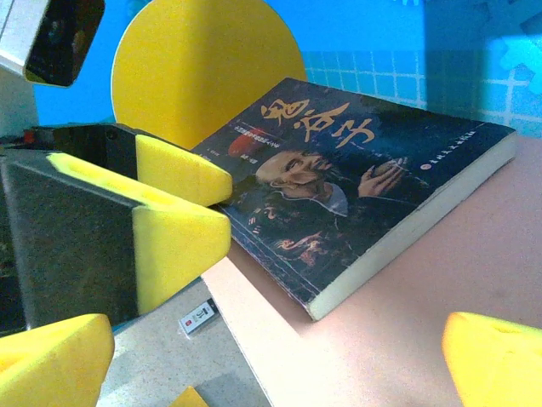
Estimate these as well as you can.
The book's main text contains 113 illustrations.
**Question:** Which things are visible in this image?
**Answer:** Book, yellow disc, black and yellow gripper parts, pale pink surface, small white label

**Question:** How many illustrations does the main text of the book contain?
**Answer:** The main text of the book contains 113 illustrations.

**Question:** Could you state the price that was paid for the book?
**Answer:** Cannot be determined from the photo.

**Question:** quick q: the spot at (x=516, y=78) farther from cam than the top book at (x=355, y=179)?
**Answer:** Yep.

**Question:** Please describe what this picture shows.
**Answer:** A dark-covered book bearing an illustration of a bearded man lies on a pale pink surface, with a yellow disc and blue background behind it and black and yellow gripper parts in the foreground.

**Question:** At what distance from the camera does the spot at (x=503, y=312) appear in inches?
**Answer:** 4.6 in.

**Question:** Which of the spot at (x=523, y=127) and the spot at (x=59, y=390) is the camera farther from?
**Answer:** The spot at (x=523, y=127).

